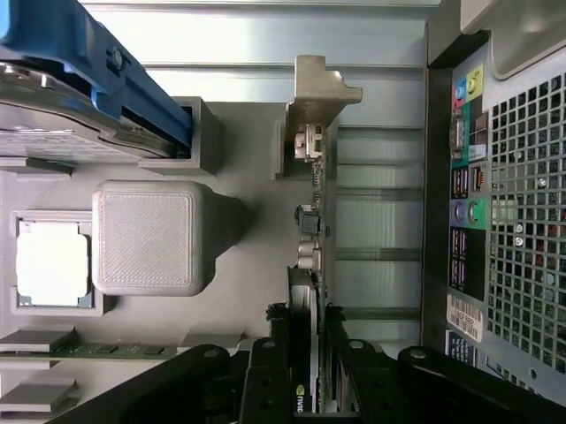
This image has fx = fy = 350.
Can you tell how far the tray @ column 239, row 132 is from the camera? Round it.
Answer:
about 0.22 meters
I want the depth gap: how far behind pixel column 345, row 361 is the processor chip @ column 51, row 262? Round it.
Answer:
about 0.11 meters
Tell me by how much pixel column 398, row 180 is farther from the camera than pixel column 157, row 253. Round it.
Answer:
about 0.14 meters
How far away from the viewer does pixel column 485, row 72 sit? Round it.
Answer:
about 0.17 meters
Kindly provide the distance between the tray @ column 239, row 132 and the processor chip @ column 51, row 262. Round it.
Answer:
about 0.14 meters
